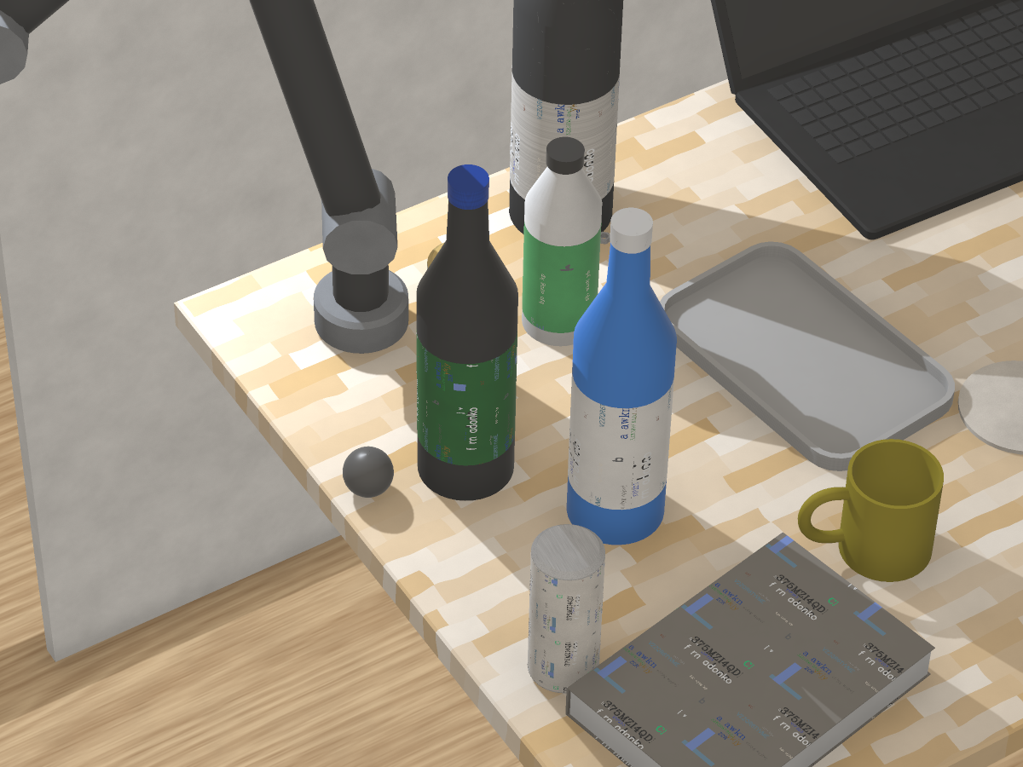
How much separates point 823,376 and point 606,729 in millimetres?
420

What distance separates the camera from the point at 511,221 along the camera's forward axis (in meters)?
2.763

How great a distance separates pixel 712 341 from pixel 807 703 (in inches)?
15.95

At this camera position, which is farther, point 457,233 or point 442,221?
point 442,221

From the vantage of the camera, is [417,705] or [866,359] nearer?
[866,359]

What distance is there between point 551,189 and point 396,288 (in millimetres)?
173

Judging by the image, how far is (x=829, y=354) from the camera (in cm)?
265.2

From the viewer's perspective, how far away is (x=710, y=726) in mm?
2343

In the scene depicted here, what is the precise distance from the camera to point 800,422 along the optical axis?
2598 millimetres

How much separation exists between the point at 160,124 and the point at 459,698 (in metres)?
0.743

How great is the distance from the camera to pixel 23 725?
340.2 cm

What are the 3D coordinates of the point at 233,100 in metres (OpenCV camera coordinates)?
(-0.263, -0.267, 3.084)

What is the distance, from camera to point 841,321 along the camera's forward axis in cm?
268.0

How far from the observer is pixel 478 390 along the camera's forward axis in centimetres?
245.1

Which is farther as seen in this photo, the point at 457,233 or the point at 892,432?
the point at 892,432

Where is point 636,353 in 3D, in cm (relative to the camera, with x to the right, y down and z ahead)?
(9.1, -2.2, 236.9)

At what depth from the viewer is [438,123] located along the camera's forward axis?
128.41 inches
